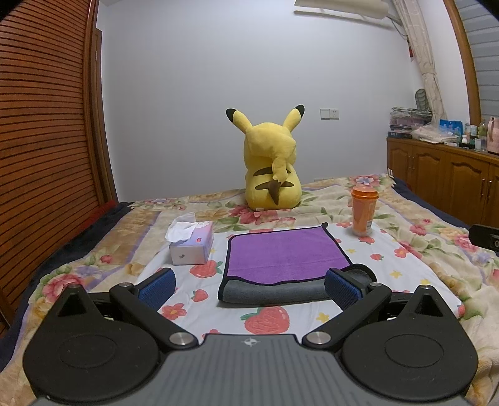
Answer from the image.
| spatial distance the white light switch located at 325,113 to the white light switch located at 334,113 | 9 cm. |
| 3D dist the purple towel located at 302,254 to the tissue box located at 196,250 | 26 cm. |
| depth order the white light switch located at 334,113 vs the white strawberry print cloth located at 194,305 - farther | The white light switch. |
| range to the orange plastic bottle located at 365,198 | 59 cm. |
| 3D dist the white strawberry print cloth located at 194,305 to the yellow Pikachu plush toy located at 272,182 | 58 cm. |
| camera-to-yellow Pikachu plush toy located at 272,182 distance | 88 cm. |
